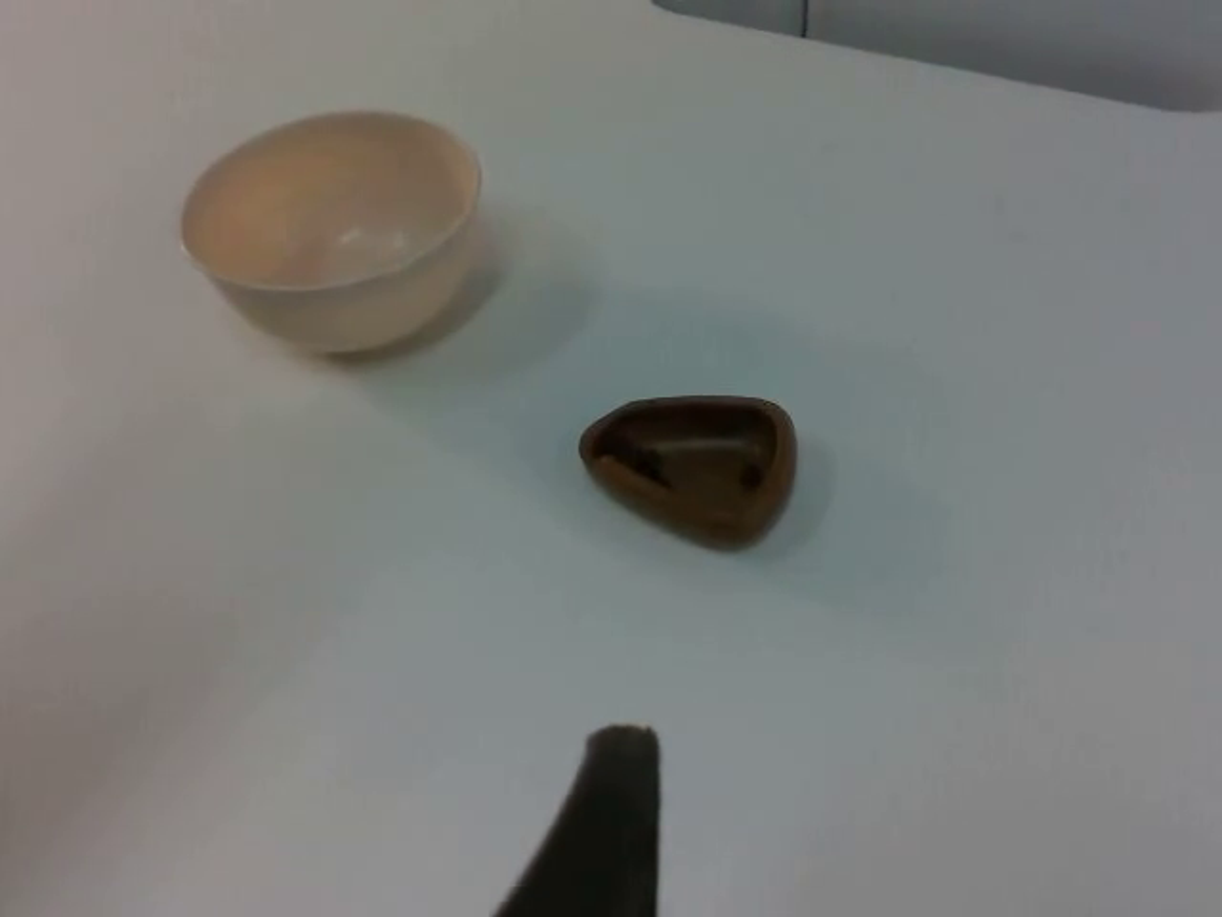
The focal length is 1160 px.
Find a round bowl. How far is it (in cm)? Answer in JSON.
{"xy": [329, 228], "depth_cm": 62.9}
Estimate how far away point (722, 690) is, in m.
0.443
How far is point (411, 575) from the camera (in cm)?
49.1
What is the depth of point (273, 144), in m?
0.602
